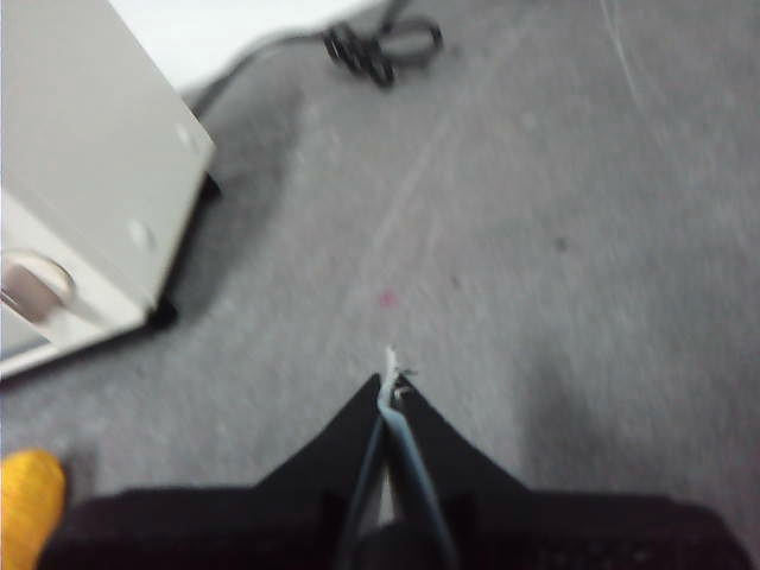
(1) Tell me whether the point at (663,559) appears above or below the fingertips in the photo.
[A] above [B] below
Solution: B
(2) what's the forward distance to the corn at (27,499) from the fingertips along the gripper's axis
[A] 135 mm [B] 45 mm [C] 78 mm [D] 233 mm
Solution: C
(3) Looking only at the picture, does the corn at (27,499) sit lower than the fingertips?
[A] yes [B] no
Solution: A
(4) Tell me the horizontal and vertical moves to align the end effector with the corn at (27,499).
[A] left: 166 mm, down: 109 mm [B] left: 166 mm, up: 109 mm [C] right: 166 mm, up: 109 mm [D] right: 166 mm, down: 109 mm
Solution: A
